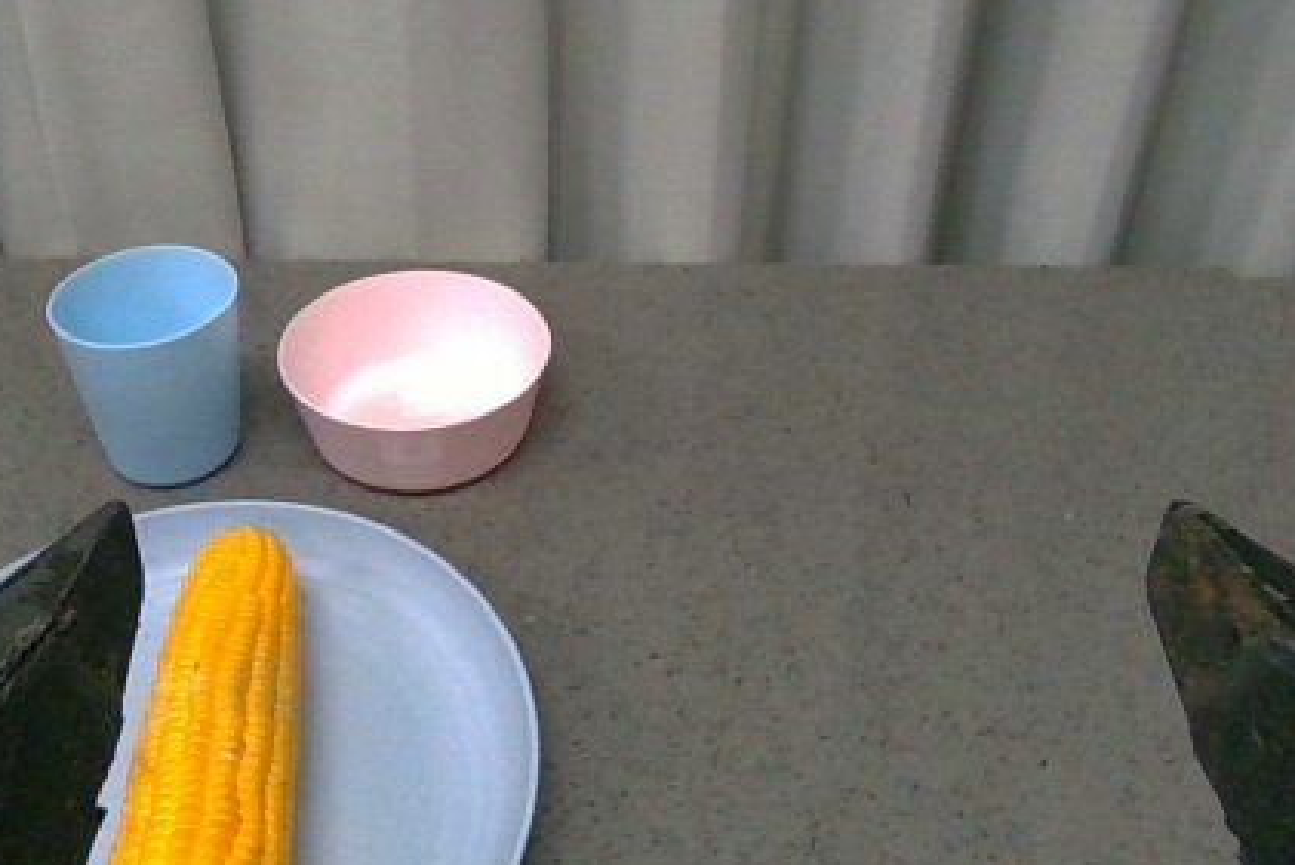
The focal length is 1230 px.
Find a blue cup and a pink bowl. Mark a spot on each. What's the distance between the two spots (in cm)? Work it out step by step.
Blue cup: at (161, 429), depth ≈ 50.7 cm
Pink bowl: at (413, 367), depth ≈ 59.1 cm
Offset in the image plane ≈ 9.9 cm
Depth offset = 59.1 − 50.7 = 8.4 cm
Distance = √(offset in the image plane² + depth offset²) = √(9.9² + 8.4²) = 13.0 cm
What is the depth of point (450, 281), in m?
0.59
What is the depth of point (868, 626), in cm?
45.5
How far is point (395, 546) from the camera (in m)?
0.46
